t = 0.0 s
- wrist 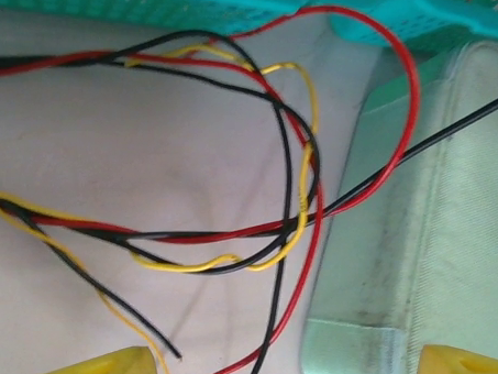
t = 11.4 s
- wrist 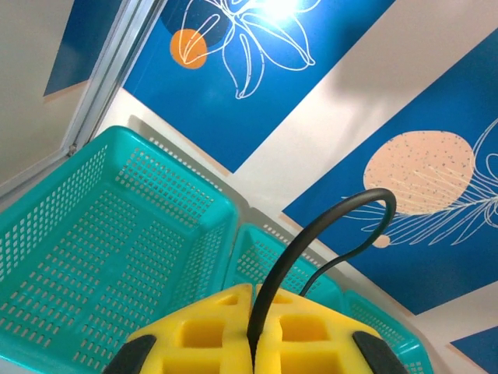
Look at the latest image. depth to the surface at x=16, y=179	0.483 m
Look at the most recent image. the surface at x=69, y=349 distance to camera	0.362 m
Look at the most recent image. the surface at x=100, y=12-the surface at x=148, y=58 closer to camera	the surface at x=100, y=12
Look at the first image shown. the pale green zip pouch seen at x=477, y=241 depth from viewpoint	0.242 m
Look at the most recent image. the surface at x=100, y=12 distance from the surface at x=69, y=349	0.423 m
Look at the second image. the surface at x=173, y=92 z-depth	0.526 m
